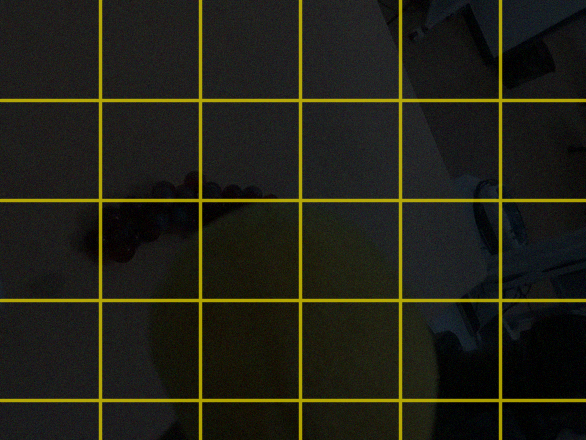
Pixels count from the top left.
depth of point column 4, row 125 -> approx. 397 millimeters
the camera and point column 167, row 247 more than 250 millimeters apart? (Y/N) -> Y
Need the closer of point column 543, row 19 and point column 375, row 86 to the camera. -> point column 375, row 86
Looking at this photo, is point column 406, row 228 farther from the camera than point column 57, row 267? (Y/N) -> Y
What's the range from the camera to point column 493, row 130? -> approx. 3399 millimeters
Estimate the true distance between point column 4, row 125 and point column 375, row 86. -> approx. 569 millimeters
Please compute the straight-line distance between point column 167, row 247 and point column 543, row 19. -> approx. 3552 millimeters
